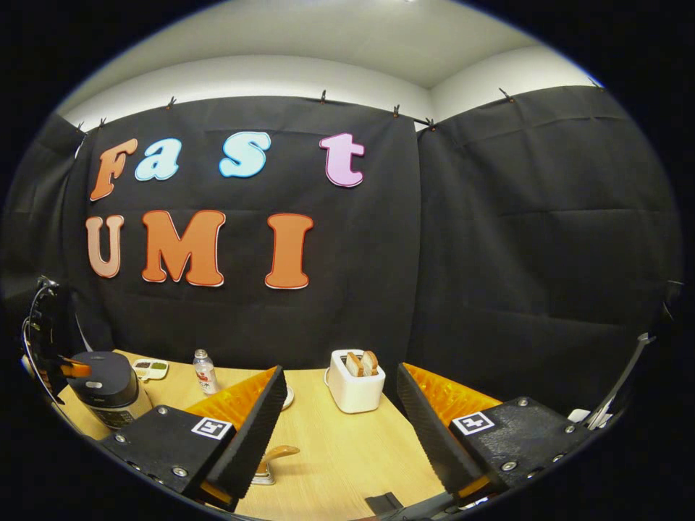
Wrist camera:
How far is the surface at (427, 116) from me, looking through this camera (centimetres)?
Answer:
144.5 cm
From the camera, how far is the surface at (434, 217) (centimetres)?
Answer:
96.5 cm
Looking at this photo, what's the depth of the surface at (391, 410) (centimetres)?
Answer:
55.3 cm
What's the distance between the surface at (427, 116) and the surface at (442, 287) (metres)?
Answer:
1.573 m
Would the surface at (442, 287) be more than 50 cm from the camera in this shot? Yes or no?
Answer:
yes
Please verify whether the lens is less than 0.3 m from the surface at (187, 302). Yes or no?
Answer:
no
